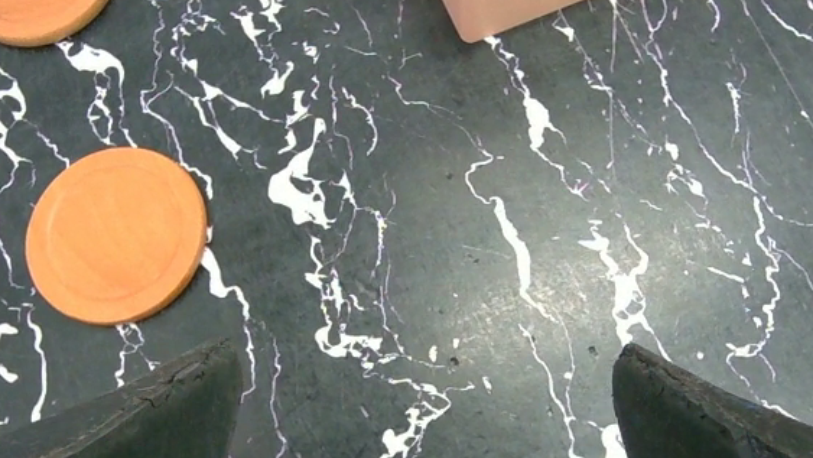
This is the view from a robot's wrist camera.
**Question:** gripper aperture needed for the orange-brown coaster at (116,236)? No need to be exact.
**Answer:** Looks like 9 cm.

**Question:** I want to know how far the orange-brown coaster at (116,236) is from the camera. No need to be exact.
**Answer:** About 30 cm from the camera.

